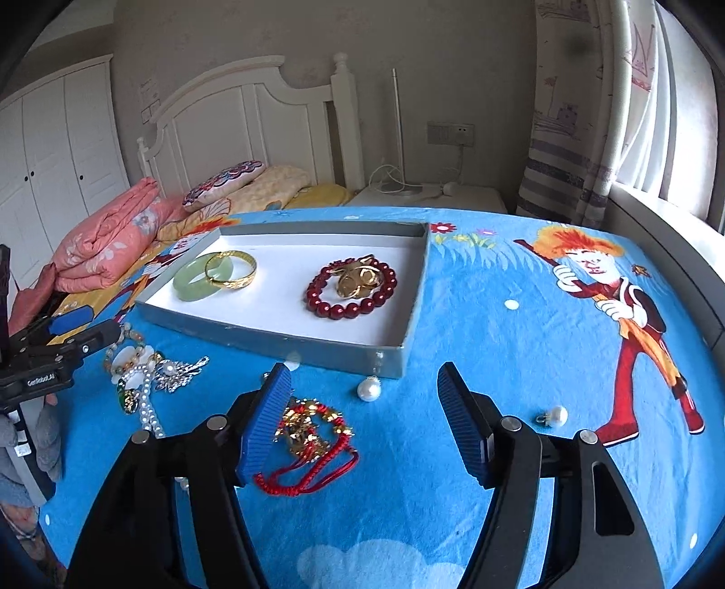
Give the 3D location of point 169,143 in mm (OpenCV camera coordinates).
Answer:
(-1148, -918, 1146)

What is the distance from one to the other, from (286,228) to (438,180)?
33.19 inches

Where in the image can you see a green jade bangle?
(190, 287)

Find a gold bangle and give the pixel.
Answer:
(236, 282)

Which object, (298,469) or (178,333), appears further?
(178,333)

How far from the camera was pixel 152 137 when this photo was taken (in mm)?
1166

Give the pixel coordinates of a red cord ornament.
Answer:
(313, 430)

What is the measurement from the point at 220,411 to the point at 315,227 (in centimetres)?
22.4

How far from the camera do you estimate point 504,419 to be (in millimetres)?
72

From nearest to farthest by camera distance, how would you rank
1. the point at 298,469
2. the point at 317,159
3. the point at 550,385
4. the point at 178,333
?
the point at 298,469 < the point at 550,385 < the point at 178,333 < the point at 317,159

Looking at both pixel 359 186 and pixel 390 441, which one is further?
pixel 359 186

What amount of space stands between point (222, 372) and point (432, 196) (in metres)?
0.842

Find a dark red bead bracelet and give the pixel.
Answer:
(344, 311)

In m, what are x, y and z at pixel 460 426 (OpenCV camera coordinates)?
(0.032, 0.043, 0.084)

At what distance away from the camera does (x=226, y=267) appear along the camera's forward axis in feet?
0.932

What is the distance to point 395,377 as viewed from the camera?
17.1 cm

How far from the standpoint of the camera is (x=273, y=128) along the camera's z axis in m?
0.988

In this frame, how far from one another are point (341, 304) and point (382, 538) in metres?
0.178

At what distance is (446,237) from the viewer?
1.035ft

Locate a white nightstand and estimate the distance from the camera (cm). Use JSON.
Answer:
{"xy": [431, 194], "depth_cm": 87.4}

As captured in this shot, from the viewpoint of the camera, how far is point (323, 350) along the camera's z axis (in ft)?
0.559

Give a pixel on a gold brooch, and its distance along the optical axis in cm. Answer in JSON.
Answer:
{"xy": [357, 279], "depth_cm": 23.9}

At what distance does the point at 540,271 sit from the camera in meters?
0.248
